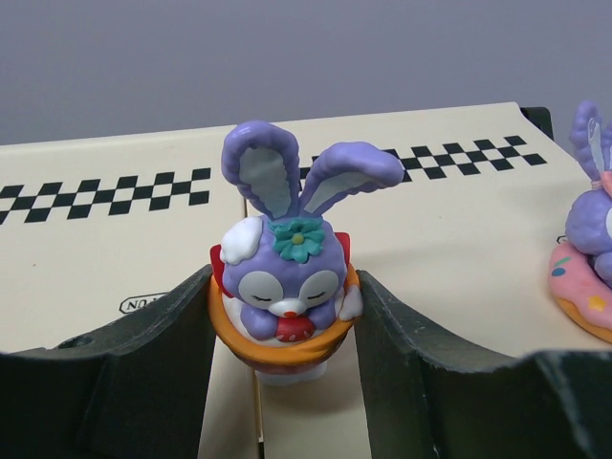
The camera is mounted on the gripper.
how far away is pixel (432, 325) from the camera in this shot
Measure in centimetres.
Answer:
About 9.0 centimetres from the camera.
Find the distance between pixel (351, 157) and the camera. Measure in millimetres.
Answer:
Approximately 92 millimetres.
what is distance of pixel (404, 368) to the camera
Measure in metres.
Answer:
Somewhere near 0.074 metres.
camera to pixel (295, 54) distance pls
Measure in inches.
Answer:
Maybe 17.0 inches.
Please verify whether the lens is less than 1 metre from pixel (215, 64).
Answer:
Yes
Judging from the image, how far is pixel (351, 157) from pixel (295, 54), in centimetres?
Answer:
It's about 38.9 centimetres.
